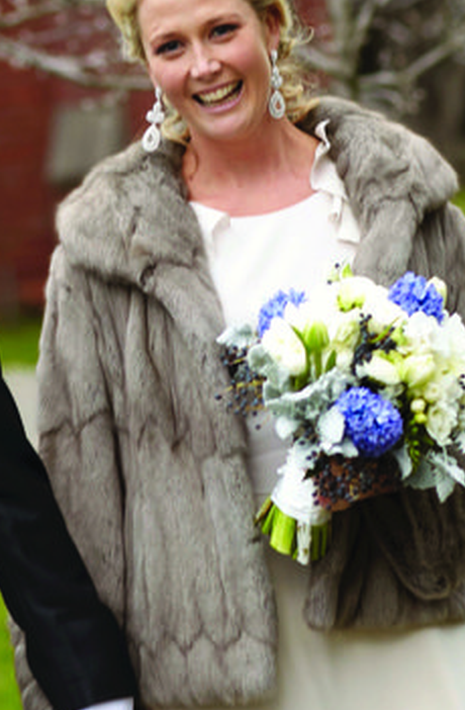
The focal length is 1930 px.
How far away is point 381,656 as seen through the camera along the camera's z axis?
11.6ft

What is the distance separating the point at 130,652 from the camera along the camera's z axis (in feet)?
11.6

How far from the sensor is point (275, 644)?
3.47 m

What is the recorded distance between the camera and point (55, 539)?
3346mm

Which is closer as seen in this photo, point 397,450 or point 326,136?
point 397,450

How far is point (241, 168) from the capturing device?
372 centimetres

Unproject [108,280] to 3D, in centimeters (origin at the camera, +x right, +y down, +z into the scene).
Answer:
(-23, -14, 361)

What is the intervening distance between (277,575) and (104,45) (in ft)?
30.3

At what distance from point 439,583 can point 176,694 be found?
51 centimetres

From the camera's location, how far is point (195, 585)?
11.4 feet

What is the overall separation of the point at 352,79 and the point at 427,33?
217 inches

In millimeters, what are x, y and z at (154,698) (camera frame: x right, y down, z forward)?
(-141, 621, 3515)

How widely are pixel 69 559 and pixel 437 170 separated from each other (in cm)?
101

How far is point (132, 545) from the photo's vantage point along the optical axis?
354 centimetres

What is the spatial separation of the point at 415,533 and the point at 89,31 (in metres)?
6.70

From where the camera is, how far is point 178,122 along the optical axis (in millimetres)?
3810

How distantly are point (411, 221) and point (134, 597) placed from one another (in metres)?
0.85

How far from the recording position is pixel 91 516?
3.55 m

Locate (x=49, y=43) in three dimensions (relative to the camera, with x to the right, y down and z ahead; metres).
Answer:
(-1.37, -2.34, 14.43)
